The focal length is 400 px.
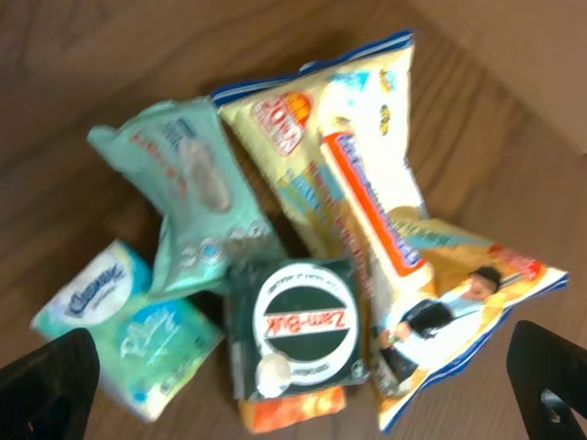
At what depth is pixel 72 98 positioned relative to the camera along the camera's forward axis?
246 millimetres

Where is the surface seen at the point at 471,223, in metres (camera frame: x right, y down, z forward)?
(0.133, 0.002, 0.298)

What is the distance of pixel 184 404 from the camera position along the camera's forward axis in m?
0.216

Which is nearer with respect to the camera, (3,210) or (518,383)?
(518,383)

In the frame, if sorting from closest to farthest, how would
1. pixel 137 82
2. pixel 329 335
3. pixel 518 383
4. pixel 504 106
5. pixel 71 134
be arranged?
pixel 518 383 → pixel 329 335 → pixel 71 134 → pixel 137 82 → pixel 504 106

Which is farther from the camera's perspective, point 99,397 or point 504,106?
point 504,106

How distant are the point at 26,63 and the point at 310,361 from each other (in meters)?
0.242

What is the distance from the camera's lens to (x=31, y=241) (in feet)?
0.715

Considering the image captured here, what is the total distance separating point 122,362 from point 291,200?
0.123m

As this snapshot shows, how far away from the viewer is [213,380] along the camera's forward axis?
0.732 feet

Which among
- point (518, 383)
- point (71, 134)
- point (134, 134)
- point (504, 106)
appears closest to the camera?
point (518, 383)

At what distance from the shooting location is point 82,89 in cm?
24.9

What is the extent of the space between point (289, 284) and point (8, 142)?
18.2 cm

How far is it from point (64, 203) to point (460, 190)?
0.269 meters

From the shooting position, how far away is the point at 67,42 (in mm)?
255

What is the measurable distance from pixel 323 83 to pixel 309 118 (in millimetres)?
24

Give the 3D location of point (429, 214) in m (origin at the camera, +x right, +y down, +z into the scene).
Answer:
(0.099, -0.004, 0.289)

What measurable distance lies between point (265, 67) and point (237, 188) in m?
0.118

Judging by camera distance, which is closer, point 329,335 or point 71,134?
point 329,335

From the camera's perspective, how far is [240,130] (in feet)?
0.813

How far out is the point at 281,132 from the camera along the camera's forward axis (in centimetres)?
23.4

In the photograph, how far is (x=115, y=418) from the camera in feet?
0.677

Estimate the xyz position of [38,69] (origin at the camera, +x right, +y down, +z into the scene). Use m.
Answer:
(-0.156, -0.092, 0.245)
